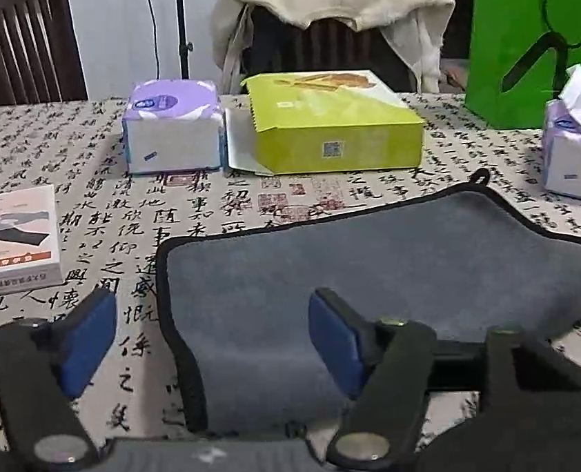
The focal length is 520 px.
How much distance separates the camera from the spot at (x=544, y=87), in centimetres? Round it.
61 cm.
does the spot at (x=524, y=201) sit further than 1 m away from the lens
No.
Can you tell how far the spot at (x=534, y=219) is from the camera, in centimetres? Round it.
43 cm.
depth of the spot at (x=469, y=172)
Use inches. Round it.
20 in.
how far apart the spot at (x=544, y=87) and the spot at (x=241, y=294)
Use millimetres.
519 mm.
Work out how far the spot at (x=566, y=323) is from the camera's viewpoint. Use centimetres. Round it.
31 cm.
